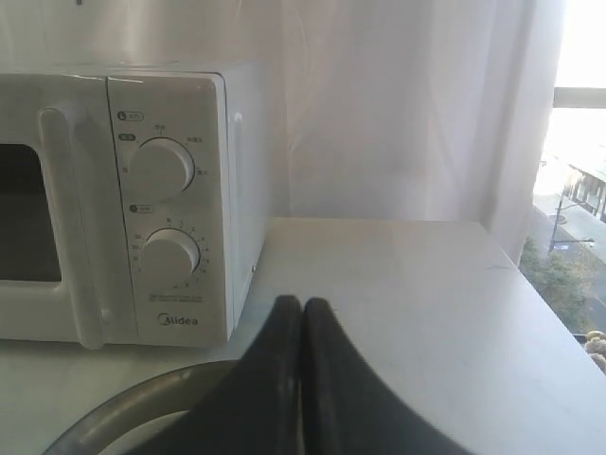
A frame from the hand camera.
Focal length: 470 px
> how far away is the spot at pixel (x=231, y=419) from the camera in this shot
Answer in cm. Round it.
7 centimeters
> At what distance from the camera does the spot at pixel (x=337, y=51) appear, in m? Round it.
0.73 meters
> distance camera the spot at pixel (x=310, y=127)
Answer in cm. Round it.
77 centimeters
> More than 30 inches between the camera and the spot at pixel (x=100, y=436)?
No
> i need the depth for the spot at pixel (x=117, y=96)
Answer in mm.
346 millimeters
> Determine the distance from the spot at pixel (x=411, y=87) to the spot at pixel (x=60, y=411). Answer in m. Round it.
0.62 meters
